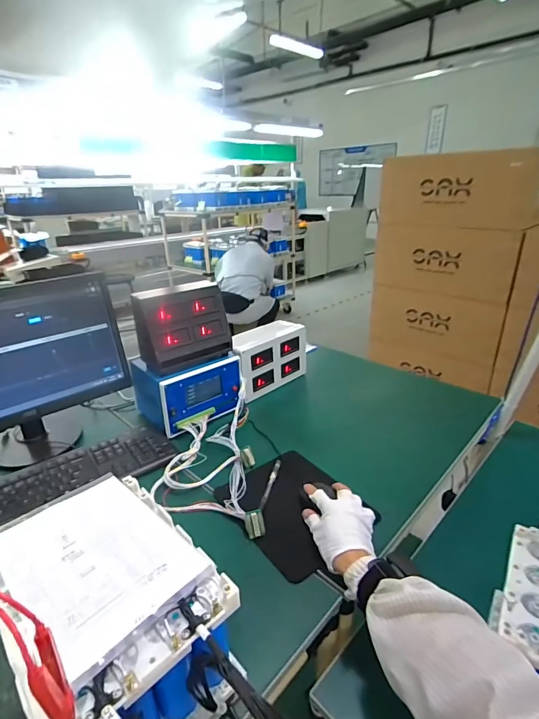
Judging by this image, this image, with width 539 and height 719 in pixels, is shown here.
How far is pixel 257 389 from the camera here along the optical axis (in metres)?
1.005

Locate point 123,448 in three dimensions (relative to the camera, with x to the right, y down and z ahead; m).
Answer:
(-0.302, 0.184, 0.799)

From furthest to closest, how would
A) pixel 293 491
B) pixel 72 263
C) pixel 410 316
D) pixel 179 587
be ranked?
pixel 72 263 → pixel 410 316 → pixel 293 491 → pixel 179 587

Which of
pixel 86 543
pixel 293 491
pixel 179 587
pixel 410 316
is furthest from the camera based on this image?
pixel 410 316

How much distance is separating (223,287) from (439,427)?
1888 millimetres

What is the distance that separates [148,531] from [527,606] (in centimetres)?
42.9

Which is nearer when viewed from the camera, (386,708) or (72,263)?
(386,708)

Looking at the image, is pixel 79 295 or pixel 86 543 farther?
pixel 79 295

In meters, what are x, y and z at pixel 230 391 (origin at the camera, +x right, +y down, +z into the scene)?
(-0.094, 0.077, 0.918)

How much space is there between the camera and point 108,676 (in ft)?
1.041

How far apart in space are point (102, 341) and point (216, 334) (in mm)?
256

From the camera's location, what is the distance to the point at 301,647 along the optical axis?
1.581ft

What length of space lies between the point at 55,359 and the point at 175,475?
36.5 centimetres

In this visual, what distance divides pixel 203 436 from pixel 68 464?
0.268 m

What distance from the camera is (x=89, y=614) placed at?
1.148 ft

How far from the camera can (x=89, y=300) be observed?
2.751 feet

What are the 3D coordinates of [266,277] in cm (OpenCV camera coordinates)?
(-2.4, -61.3, 290.8)

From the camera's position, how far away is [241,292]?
2.744m

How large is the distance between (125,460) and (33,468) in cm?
17.4

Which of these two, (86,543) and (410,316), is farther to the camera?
(410,316)

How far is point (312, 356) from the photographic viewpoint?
1.337 m

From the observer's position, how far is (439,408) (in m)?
1.105

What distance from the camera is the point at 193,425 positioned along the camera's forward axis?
857 millimetres
